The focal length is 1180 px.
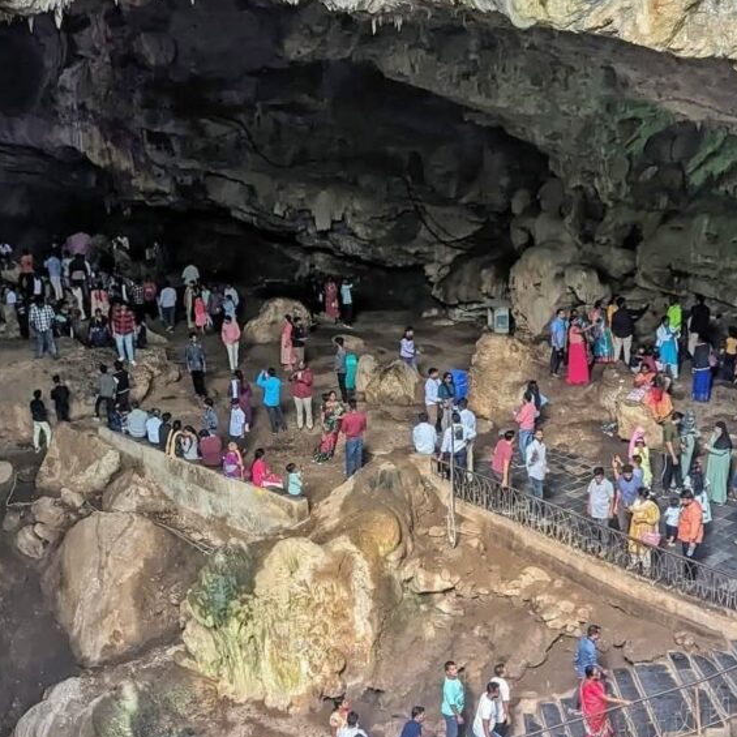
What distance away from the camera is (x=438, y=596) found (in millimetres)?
15984

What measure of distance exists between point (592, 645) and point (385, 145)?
55.1ft

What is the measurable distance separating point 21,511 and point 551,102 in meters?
12.3

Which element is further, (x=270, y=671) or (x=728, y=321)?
(x=728, y=321)

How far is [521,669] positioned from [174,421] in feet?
23.9

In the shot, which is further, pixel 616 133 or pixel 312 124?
pixel 312 124

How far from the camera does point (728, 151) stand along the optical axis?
21.9 metres

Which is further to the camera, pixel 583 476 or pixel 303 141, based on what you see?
pixel 303 141

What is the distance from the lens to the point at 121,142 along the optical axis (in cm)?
3027

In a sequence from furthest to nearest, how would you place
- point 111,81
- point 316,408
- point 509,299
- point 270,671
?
point 111,81 > point 509,299 > point 316,408 > point 270,671

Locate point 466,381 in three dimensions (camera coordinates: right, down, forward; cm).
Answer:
(161, 22, 1948)

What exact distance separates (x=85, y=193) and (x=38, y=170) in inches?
60.7

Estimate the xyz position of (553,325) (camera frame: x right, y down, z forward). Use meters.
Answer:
(3.21, -0.74, 20.50)

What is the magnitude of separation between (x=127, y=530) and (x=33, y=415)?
4.18 m

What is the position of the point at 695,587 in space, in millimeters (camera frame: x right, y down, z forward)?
(3910, 2620, 14132)

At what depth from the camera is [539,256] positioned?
23.7 meters

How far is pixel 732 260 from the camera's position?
21920mm

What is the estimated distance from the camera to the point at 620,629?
1453 cm

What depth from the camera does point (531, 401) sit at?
17093mm

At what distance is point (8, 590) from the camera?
19349 millimetres

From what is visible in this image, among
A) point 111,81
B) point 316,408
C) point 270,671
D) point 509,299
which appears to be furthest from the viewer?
point 111,81

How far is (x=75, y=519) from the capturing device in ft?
64.8

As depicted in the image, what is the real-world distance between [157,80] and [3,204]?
881 cm
